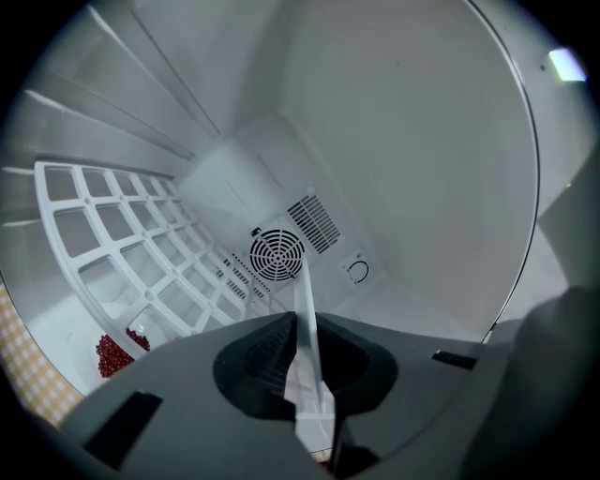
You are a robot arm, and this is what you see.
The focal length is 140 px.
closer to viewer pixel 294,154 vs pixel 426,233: pixel 426,233
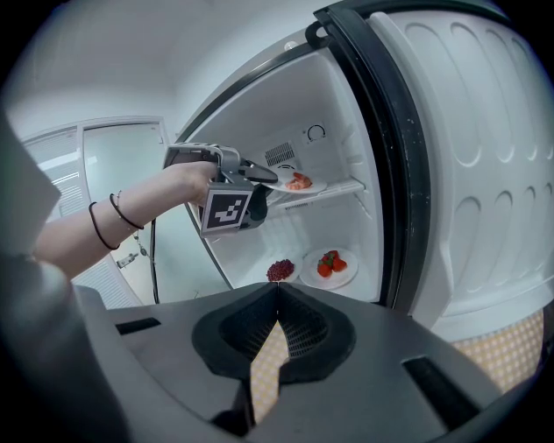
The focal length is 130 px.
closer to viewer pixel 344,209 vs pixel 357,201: pixel 357,201
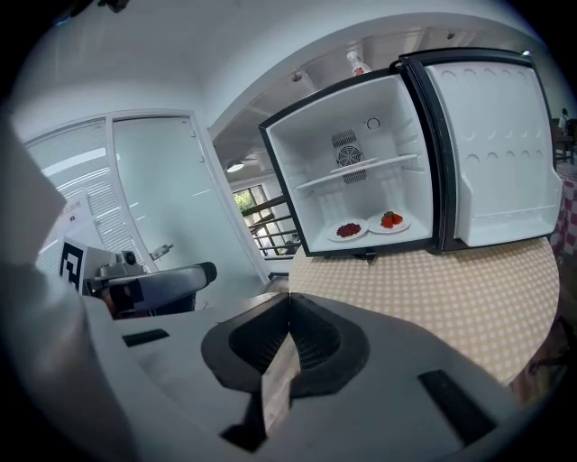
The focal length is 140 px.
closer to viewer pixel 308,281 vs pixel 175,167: pixel 308,281
